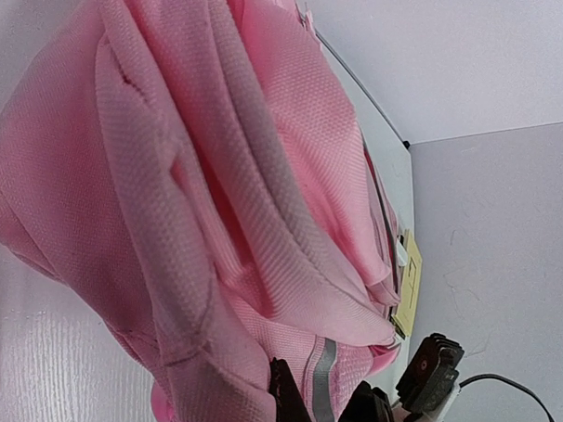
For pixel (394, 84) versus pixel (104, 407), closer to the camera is pixel (104, 407).
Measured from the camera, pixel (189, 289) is 7.2 centimeters away.
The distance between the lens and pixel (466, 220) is 79.2 centimeters.
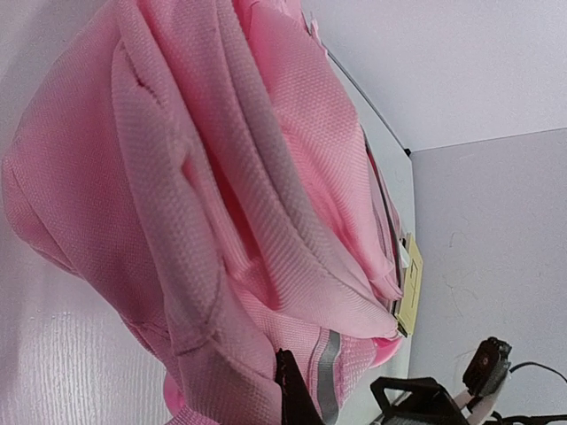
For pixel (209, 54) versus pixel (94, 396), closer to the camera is pixel (209, 54).
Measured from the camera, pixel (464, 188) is 79.1 centimeters away.
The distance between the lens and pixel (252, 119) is 8.0 centimeters.
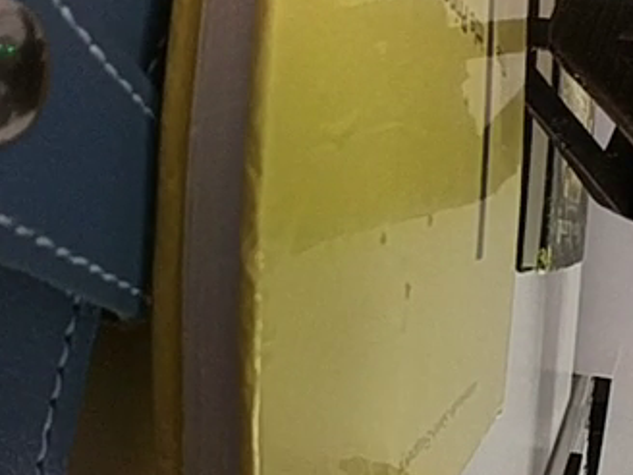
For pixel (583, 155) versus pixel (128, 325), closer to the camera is pixel (128, 325).
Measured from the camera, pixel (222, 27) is 6.3 centimeters away.
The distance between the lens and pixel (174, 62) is 6.3 centimeters.
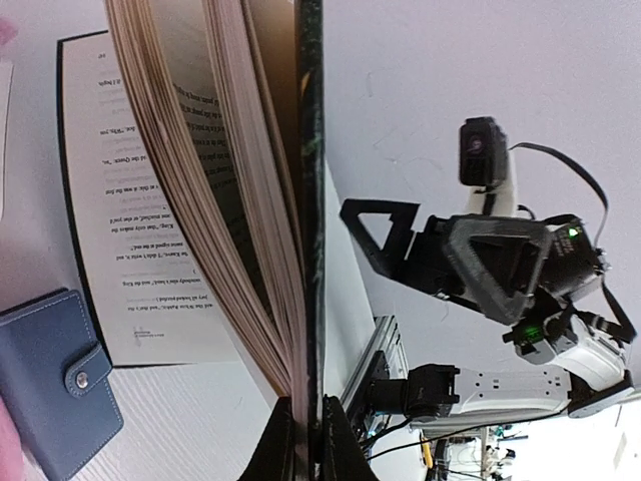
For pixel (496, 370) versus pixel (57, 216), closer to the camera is pixel (57, 216).
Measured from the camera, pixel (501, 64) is 44.8 centimeters away.
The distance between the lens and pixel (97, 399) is 17.5 centimeters.
